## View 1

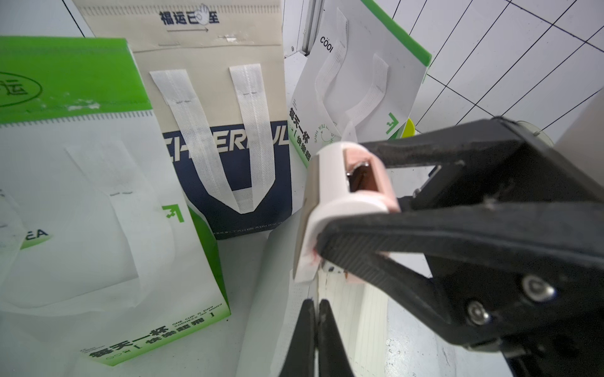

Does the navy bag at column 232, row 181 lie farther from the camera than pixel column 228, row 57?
Yes.
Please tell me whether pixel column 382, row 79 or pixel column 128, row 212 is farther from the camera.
Probably pixel column 382, row 79.
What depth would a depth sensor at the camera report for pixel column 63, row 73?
9.6 centimeters.
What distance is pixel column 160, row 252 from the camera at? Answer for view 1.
Somewhere near 15.4 centimeters.
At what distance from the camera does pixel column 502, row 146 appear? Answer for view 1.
It's about 8.5 centimeters away.
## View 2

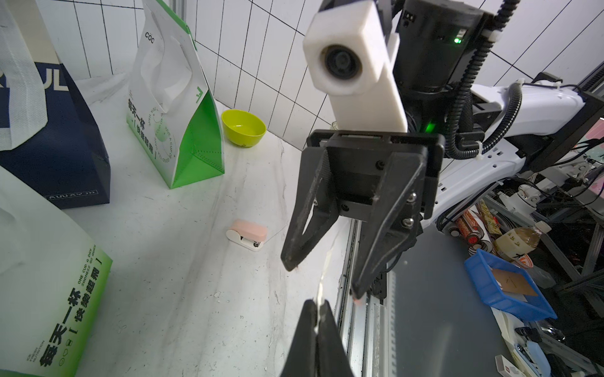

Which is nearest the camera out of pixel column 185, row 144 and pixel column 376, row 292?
That's pixel column 185, row 144.
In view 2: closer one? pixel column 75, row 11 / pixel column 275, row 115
The nearer one is pixel column 75, row 11.
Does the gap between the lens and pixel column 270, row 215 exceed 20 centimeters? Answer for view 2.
Yes.
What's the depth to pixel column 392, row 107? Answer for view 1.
Its depth is about 25.7 centimeters.
